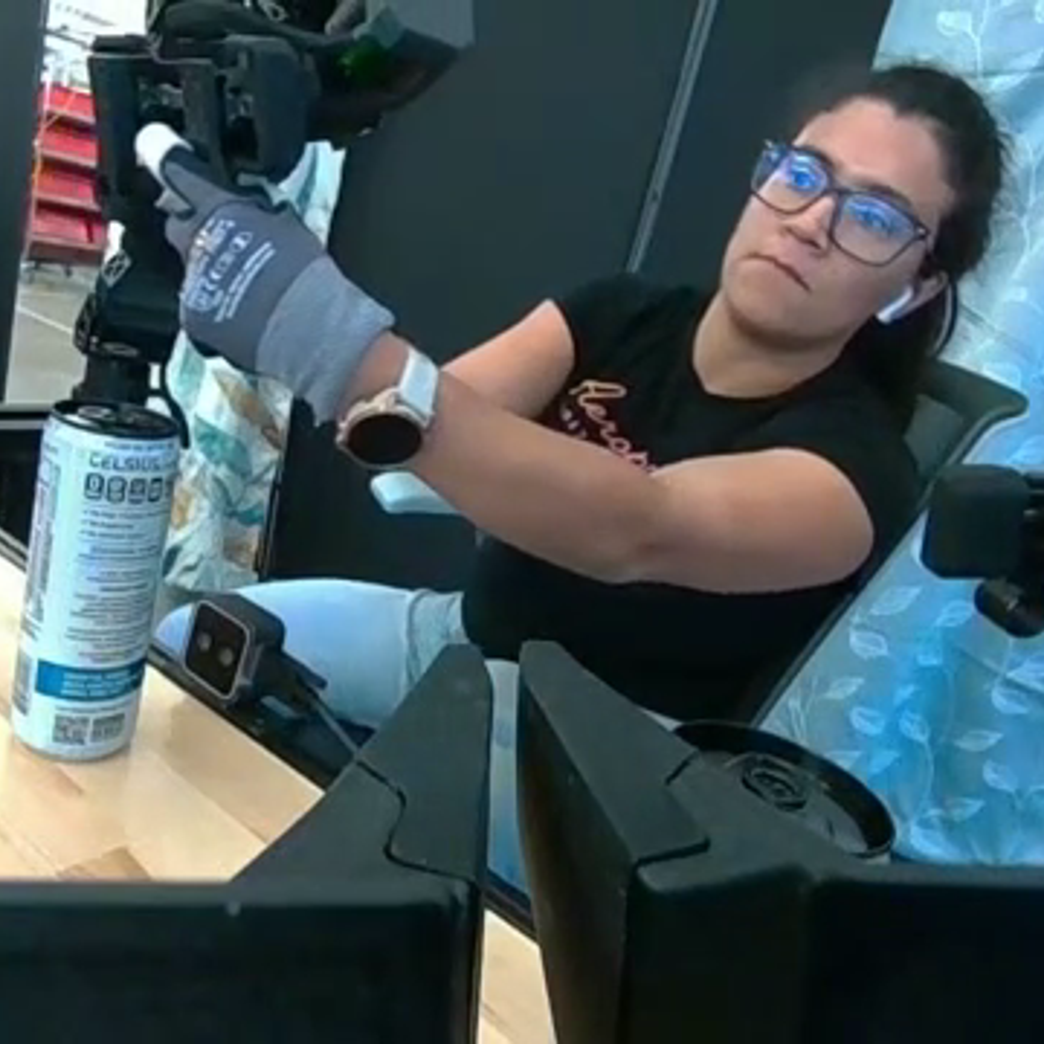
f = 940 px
With x growing to the right, is centre_x minus the grey glove's x less than zero? no
Which of the image's two halves, right or left, should you print if you want the grey glove in the print? left
